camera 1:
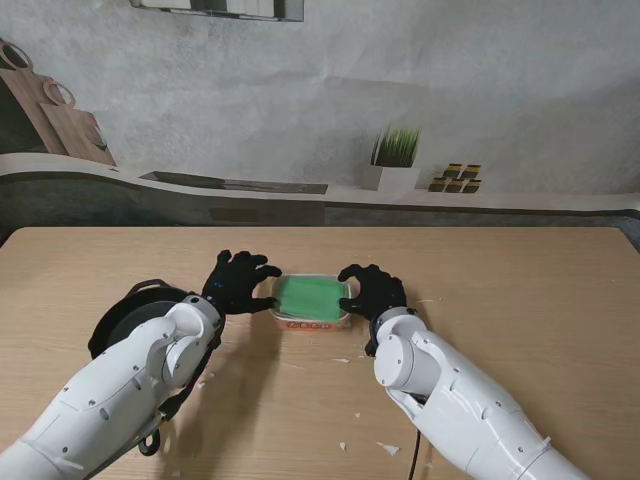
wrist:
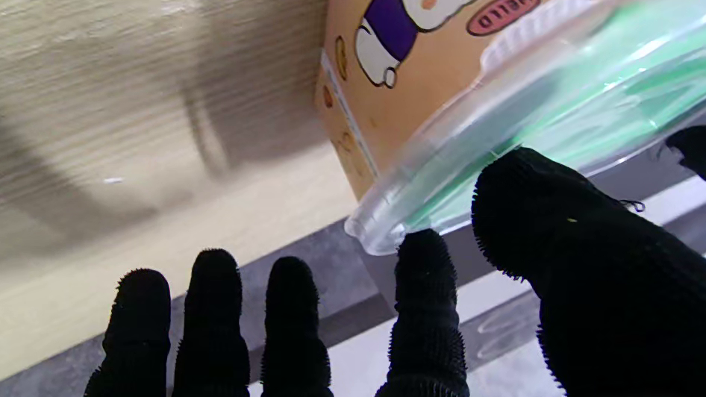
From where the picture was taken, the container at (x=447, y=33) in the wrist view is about 9cm away.
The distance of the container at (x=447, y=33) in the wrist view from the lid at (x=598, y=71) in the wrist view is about 3cm.
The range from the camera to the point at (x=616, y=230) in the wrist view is 7cm.
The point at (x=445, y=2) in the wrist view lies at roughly 9cm from the camera.
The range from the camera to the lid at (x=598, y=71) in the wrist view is 9cm.
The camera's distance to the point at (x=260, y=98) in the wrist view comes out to 14cm.
